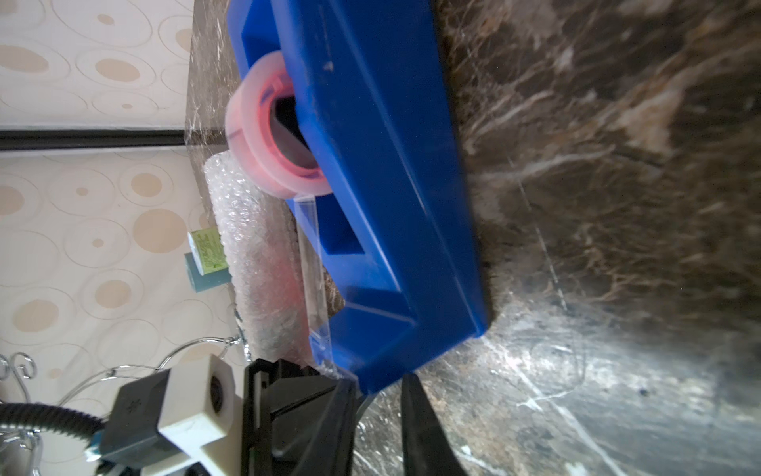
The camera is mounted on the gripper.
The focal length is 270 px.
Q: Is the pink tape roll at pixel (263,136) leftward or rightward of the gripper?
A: I'd say left.
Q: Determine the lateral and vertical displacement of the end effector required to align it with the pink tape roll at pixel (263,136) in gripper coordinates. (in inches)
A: You'd move 2 inches left and 3 inches up.
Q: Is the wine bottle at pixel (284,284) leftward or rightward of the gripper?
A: I'd say left.
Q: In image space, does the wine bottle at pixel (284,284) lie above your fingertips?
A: Yes.
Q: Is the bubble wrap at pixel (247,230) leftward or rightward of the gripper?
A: I'd say left.
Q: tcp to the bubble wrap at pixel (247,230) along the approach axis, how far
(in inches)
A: 6 inches forward.
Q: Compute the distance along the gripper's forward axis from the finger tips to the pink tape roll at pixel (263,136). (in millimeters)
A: 29 millimeters along the approach axis.
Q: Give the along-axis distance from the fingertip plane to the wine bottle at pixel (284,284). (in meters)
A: About 0.14 meters, forward only.
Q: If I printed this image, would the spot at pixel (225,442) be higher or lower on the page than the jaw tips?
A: The spot at pixel (225,442) is lower in the image.
